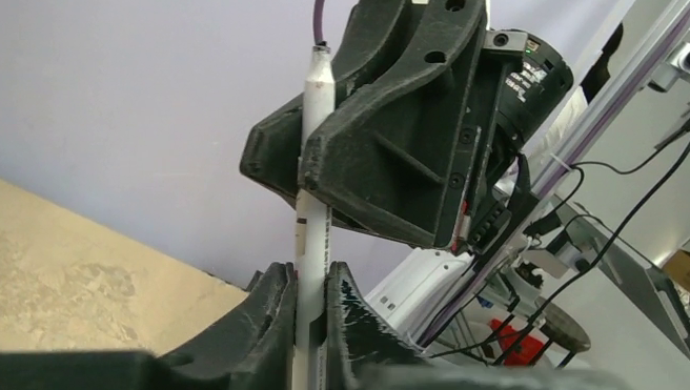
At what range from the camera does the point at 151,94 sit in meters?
0.627

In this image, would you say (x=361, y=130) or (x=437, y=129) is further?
(x=437, y=129)

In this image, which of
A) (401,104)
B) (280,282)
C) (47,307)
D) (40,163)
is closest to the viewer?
(280,282)

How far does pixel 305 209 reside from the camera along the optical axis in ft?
0.392

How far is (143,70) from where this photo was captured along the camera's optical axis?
614 millimetres

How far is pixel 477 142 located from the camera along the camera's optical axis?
0.174 metres

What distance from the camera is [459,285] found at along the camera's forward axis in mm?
681

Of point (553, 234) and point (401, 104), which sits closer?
point (401, 104)

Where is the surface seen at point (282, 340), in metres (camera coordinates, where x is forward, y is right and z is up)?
(0.085, -0.012, -0.027)

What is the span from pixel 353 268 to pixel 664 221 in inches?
103.28

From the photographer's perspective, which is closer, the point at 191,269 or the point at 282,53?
the point at 282,53

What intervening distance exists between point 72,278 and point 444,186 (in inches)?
20.65

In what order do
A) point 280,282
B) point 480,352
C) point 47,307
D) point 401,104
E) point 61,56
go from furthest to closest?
1. point 480,352
2. point 61,56
3. point 47,307
4. point 401,104
5. point 280,282

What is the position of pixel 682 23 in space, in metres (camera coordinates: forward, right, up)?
(0.611, 0.453, 0.230)

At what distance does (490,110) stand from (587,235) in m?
0.730

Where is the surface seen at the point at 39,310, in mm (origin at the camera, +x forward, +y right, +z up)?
(469, -324, -122)

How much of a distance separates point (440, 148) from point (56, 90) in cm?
62.8

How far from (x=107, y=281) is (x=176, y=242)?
6.21 inches

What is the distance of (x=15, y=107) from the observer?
2.002ft

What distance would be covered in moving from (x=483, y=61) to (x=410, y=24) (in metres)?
0.035

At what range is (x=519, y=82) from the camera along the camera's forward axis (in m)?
0.247

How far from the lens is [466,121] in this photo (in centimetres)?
18.8

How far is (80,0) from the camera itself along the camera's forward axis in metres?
0.574
